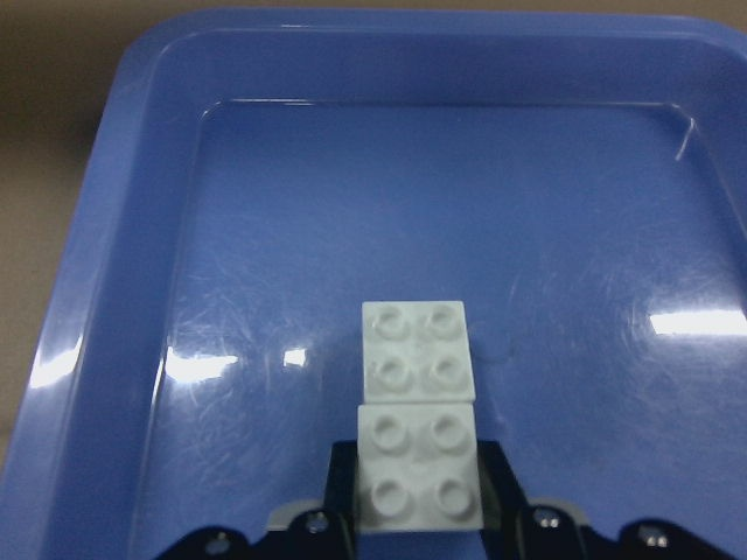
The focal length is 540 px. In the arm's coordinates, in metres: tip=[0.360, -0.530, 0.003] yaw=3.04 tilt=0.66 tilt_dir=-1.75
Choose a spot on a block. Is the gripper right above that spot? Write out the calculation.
Block: at (416, 344)
Where the gripper would land: (417, 479)
Offset right in the picture ~ -0.001 m
Offset up in the picture ~ 0.033 m
Picture right, in the arm's axes = (cos(yaw), sin(yaw)) = (cos(3.04), sin(3.04)) = (-0.995, 0.101)
Picture up, in the arm's axes = (-sin(yaw), cos(yaw)) = (-0.101, -0.995)
Move = offset right * picture right + offset up * picture up = -0.001 * (-0.995, 0.101) + 0.033 * (-0.101, -0.995) = (-0.002, -0.033) m
New position = tip + move = (0.360, -0.530) + (-0.002, -0.033) = (0.358, -0.563) m
Distance to move = sqrt((-0.002)**2 + (-0.033)**2) = 0.033 m
Lined up (within 0.02 m)? 0.033 >= 0.02, so no
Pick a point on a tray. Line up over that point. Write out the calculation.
Tray: at (297, 166)
Where the gripper would land: (417, 479)
Offset right in the picture ~ -0.044 m
Offset up in the picture ~ 0.121 m
Picture right, in the arm's axes = (cos(yaw), sin(yaw)) = (cos(3.04), sin(3.04)) = (-0.995, 0.101)
Picture up, in the arm's axes = (-sin(yaw), cos(yaw)) = (-0.101, -0.995)
Move = offset right * picture right + offset up * picture up = -0.044 * (-0.995, 0.101) + 0.121 * (-0.101, -0.995) = (0.032, -0.125) m
New position = tip + move = (0.360, -0.530) + (0.032, -0.125) = (0.392, -0.655) m
Distance to move = sqrt(0.032**2 + (-0.125)**2) = 0.129 m
Lined up already (within 0.02 m)? 0.129 >= 0.02, so no
